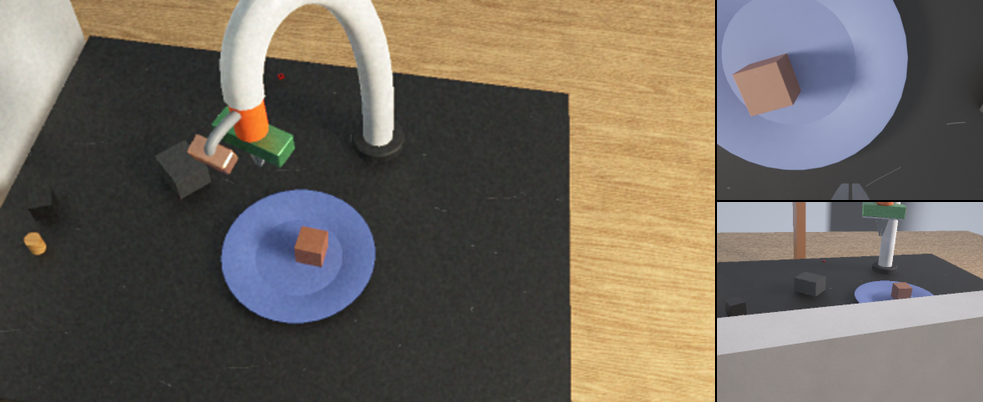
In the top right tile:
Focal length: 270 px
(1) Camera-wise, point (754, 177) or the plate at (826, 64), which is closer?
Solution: The plate at (826, 64)
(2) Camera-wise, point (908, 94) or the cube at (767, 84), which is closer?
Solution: The cube at (767, 84)
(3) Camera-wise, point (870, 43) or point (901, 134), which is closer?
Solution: Point (870, 43)
